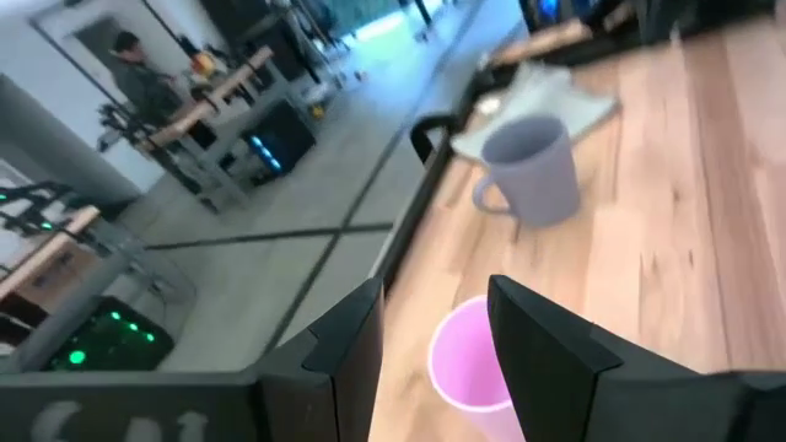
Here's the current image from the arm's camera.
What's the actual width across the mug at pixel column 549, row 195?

It measures about 3.5in.

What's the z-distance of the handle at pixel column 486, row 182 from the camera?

Around 16.5in.

